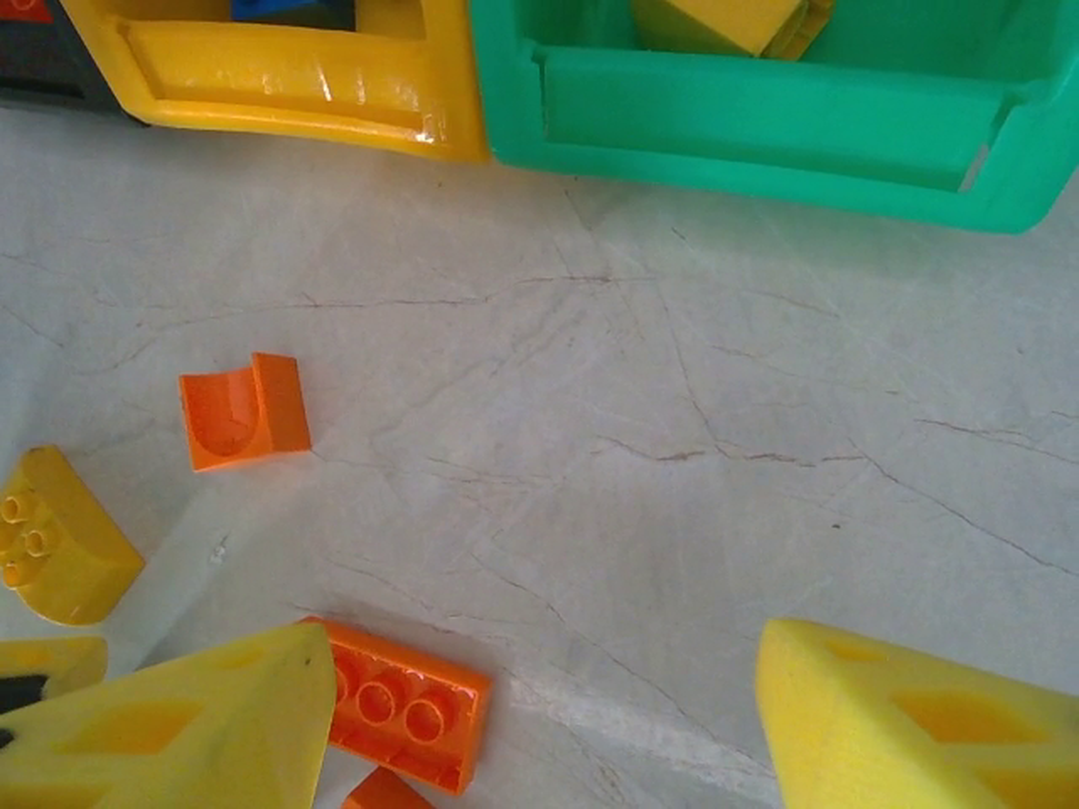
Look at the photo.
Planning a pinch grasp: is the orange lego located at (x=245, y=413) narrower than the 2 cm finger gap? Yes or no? no
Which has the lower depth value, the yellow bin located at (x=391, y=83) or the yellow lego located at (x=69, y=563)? the yellow bin
